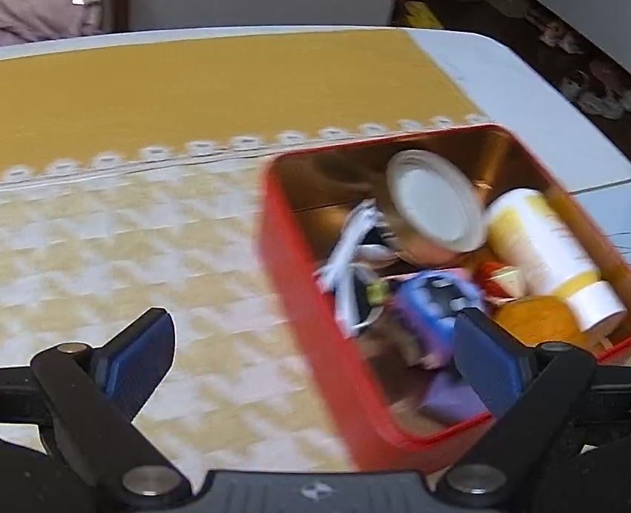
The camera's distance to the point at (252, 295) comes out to 32.4 cm.
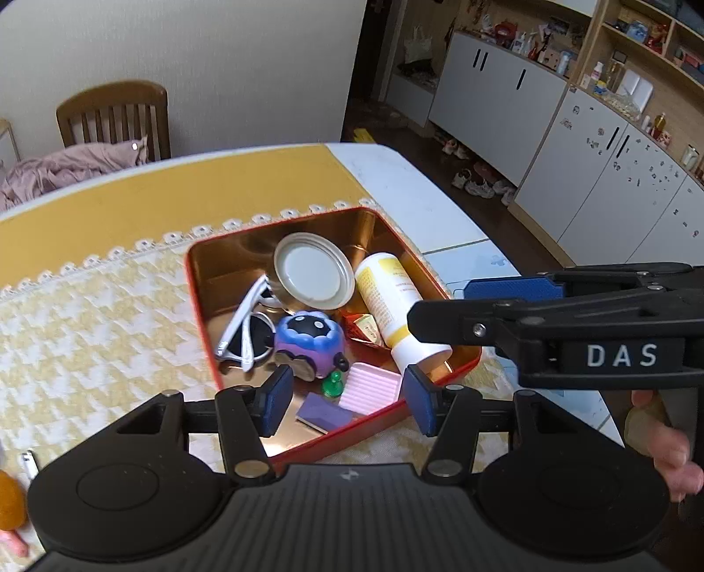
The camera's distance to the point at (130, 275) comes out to 28.7 cm.
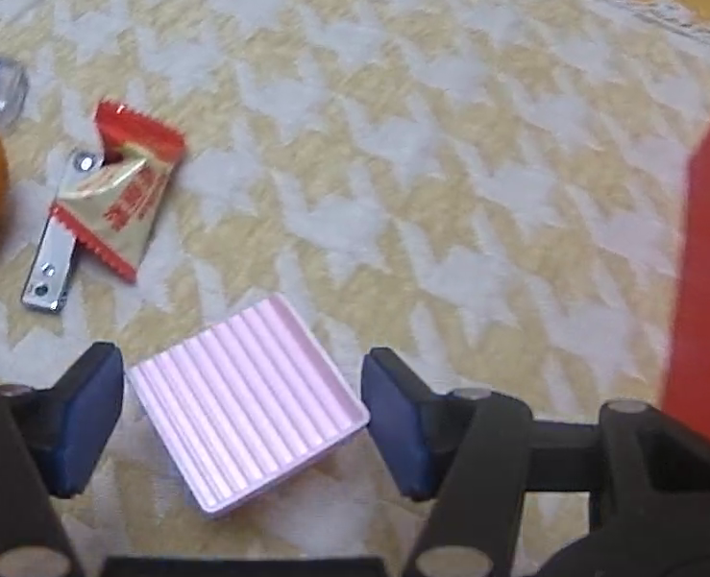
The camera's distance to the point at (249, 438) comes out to 14.1 cm.
